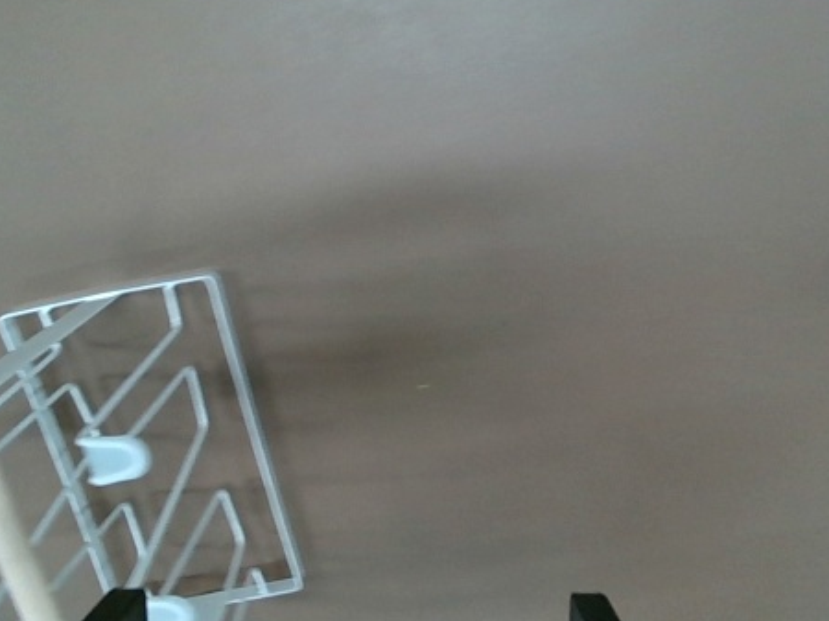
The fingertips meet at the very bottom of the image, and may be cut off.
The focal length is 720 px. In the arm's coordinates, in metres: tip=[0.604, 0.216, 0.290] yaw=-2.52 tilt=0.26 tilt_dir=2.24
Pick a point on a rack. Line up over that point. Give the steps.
Rack: at (245, 419)
Spot straight below the gripper: (383, 277)
Error right in the image ≈ -0.091 m
Error up in the image ≈ -0.091 m
Image right, in the arm's axes = (cos(yaw), sin(yaw)) = (cos(-2.52), sin(-2.52)) = (-0.813, -0.582)
Image up, in the arm's axes = (-sin(yaw), cos(yaw)) = (0.582, -0.813)
Move = error right * image right + error up * image up = -0.091 * (-0.813, -0.582) + (-0.091) * (0.582, -0.813) = (0.021, 0.127) m
Target = tip + move = (0.604, 0.216) + (0.021, 0.127) = (0.625, 0.343) m
Distance to move = sqrt(0.021^2 + 0.127^2) = 0.129 m
Lined up before the move (within 0.02 m)? 0.129 >= 0.02, so no
